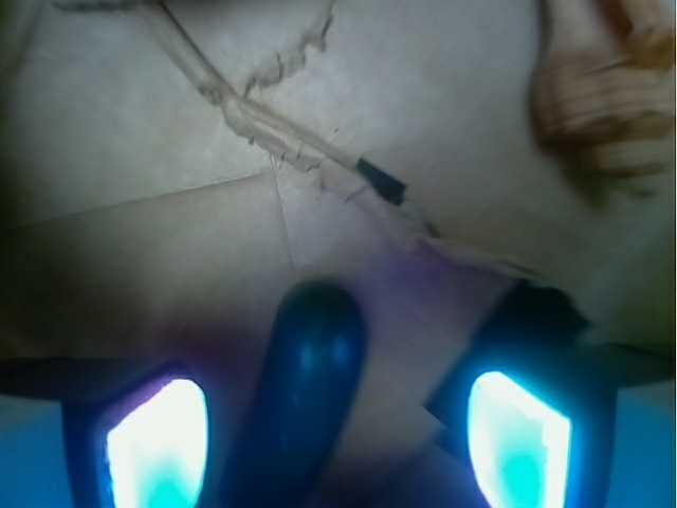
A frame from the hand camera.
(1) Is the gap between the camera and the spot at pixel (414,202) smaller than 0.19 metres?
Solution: yep
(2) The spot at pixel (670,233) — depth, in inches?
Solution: Around 3.1 inches.
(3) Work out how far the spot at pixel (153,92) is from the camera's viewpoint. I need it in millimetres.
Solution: 81 millimetres, roughly.
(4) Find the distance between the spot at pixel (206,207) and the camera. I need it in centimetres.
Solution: Close to 8.6 centimetres.
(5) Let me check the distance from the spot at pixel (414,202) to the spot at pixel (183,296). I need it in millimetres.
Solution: I'd say 64 millimetres.
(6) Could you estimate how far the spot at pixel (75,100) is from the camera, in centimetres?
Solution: About 8.2 centimetres.
